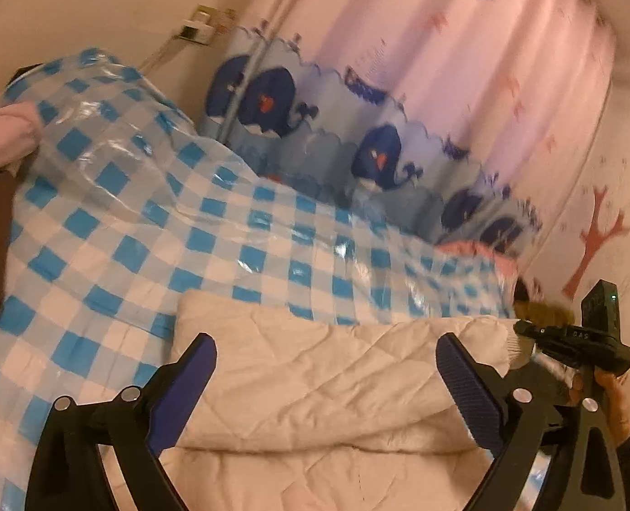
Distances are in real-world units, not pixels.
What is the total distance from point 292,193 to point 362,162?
264mm

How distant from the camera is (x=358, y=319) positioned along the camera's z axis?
59.9cm

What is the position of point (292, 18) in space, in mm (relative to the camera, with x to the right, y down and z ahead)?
(-76, -710, 622)

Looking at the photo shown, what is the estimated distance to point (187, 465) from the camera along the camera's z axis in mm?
194

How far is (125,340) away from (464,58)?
3.942 ft

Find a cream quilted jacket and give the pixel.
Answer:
(308, 420)

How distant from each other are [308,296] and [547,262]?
1.502 metres

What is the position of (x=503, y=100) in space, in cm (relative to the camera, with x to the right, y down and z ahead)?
(71.4, -60.1, 78.0)

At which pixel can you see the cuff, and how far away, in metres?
(515, 341), 0.274 metres

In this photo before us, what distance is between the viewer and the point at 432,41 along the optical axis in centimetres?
67.3

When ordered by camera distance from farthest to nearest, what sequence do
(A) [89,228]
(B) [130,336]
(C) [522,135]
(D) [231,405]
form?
(C) [522,135], (A) [89,228], (B) [130,336], (D) [231,405]

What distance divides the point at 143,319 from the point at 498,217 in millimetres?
1388

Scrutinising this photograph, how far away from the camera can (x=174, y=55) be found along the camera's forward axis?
714 millimetres

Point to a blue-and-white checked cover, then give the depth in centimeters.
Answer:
[153,216], 46.8 centimeters

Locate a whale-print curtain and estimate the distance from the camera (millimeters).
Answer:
(372,153), 836 millimeters

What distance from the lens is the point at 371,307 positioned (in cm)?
64.5

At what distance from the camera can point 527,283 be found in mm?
1197

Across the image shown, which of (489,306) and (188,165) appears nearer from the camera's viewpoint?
(188,165)

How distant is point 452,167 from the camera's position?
93.2 cm

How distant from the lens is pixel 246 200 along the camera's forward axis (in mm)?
654

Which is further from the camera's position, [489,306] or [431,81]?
[489,306]
